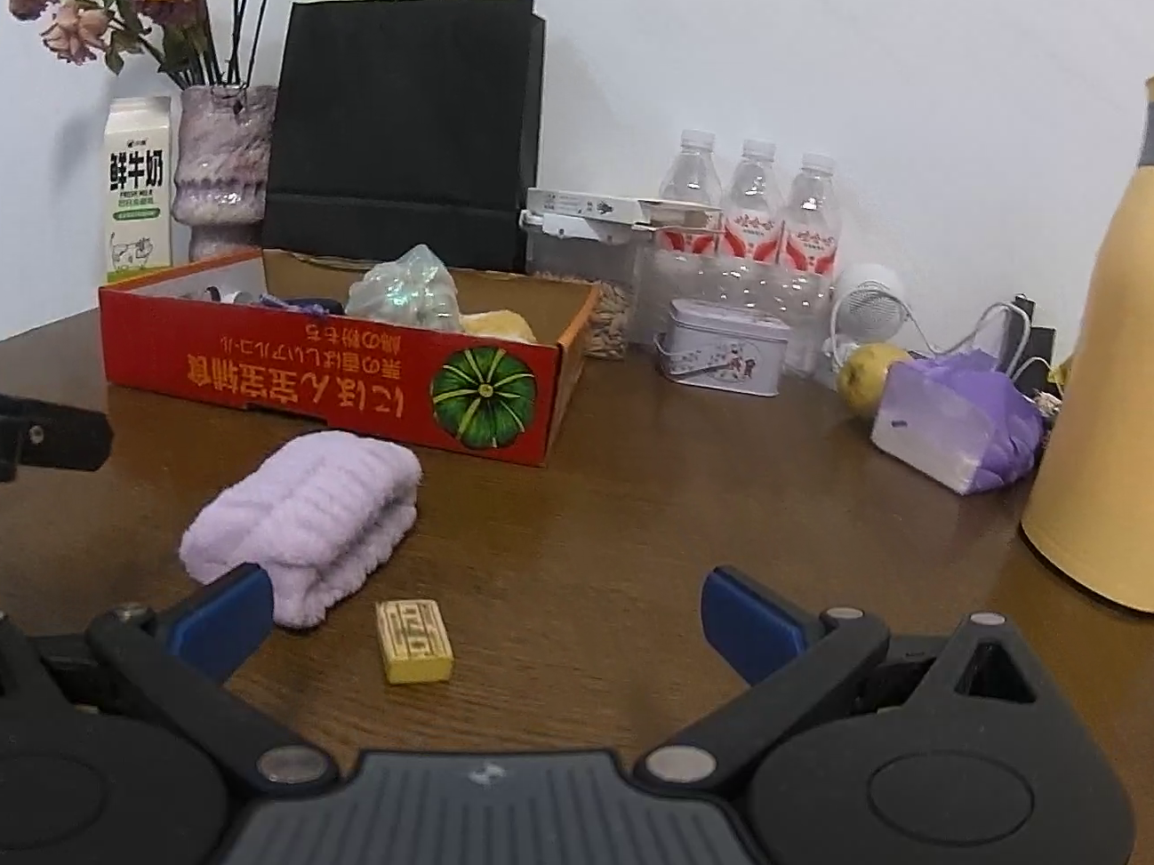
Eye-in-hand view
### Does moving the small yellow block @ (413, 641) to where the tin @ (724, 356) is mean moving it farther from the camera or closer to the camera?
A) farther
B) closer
A)

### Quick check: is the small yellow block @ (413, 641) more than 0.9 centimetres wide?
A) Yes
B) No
A)

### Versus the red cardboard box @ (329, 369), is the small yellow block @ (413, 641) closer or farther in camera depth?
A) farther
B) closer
B)

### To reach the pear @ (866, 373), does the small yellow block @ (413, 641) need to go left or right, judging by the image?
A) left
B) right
B)

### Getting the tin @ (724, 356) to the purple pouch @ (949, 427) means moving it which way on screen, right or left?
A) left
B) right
B)

